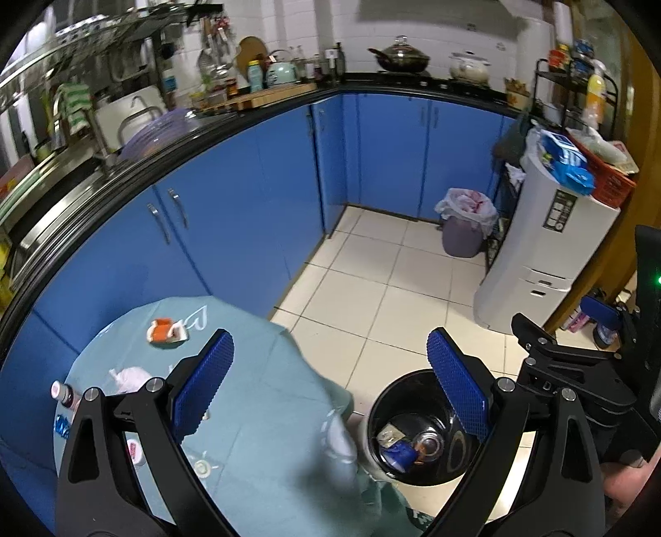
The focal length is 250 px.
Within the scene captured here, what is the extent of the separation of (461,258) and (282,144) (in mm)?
1049

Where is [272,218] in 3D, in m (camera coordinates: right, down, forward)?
(-0.208, -0.172, 0.898)

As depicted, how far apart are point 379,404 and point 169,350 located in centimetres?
36.1

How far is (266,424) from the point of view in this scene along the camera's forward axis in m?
0.25

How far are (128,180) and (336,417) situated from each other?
0.56 metres

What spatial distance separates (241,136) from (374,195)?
1011 millimetres

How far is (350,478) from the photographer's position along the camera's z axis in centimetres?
19.9

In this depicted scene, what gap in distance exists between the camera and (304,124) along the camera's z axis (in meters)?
0.91

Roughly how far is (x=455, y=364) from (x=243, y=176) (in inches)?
29.59

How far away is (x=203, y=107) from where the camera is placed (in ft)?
2.88

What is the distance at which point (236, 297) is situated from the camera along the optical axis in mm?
811

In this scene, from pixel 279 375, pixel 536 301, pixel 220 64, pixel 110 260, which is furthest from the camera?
pixel 220 64

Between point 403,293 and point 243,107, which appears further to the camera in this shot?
point 403,293

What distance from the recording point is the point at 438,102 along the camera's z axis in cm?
94.6

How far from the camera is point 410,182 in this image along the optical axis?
1.32 metres

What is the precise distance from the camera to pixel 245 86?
1.15 m

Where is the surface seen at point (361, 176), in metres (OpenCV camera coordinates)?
(0.190, -0.529, 1.436)

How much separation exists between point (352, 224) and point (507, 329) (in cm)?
103.8

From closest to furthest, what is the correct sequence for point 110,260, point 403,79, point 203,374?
point 203,374, point 110,260, point 403,79

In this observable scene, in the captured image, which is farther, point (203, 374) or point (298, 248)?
point (298, 248)

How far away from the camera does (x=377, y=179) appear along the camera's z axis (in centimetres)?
141.0

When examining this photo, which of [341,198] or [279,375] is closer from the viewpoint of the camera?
[279,375]

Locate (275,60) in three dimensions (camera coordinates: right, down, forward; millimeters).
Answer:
(-311, -1182, 1086)
